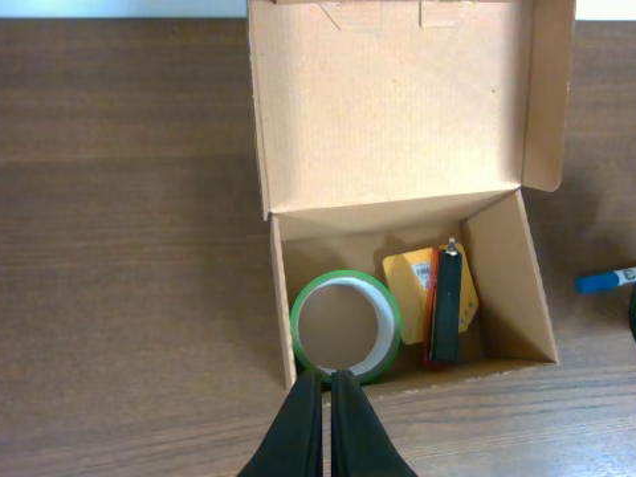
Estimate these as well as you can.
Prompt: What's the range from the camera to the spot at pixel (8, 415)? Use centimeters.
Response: 35.0 cm.

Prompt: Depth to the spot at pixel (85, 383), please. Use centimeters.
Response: Estimated at 36.0 cm.

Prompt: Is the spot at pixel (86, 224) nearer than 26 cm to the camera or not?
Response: No.

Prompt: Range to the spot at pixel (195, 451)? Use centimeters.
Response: I'd estimate 35.7 cm.

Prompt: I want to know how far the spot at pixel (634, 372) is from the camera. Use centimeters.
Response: The camera is 40.7 cm from the spot at pixel (634, 372).

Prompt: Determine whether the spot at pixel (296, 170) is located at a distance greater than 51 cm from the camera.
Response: No.

